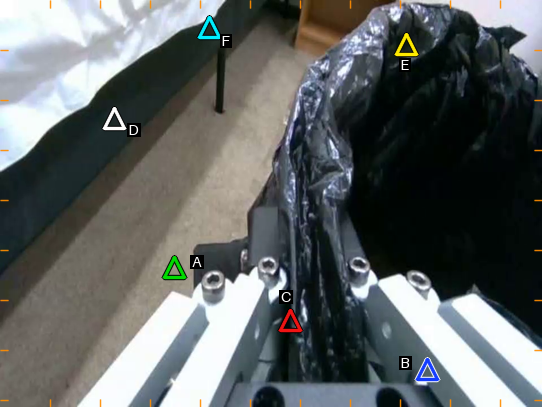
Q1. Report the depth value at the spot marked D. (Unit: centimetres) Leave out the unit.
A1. 37.1

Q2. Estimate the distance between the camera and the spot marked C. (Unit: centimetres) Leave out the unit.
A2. 9.5

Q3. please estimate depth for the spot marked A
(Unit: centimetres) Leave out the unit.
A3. 54.6

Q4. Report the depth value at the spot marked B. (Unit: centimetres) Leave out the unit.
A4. 6.3

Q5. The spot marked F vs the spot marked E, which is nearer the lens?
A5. spot marked E

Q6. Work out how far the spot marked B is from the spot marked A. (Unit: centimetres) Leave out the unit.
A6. 53.7

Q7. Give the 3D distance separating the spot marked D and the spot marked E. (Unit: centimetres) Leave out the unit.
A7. 36.1

